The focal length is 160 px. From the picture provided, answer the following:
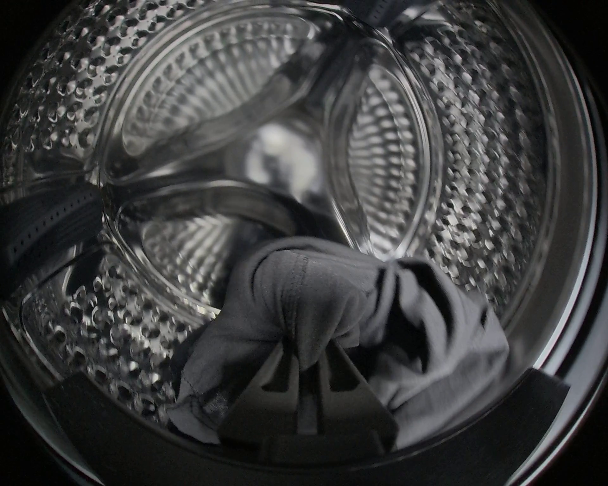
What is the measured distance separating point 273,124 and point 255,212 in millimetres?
91

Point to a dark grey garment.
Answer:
[381, 304]

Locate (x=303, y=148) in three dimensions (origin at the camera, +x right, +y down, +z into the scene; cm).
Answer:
(-0.1, -8.8, 14.1)

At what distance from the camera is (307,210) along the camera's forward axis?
0.585ft

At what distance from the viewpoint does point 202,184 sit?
155 millimetres

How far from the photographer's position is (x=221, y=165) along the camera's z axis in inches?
5.90

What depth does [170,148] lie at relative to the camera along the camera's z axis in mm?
135

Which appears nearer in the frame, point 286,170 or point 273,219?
point 286,170

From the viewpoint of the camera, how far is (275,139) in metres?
0.14

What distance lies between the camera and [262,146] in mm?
144

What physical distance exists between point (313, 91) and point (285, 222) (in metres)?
0.15

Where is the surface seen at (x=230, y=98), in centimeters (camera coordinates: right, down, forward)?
(-7.4, -14.4, 12.3)

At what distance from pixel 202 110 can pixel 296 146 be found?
104mm

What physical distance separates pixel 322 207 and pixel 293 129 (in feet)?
0.28

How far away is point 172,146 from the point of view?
0.441 feet

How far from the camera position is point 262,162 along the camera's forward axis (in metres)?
0.14
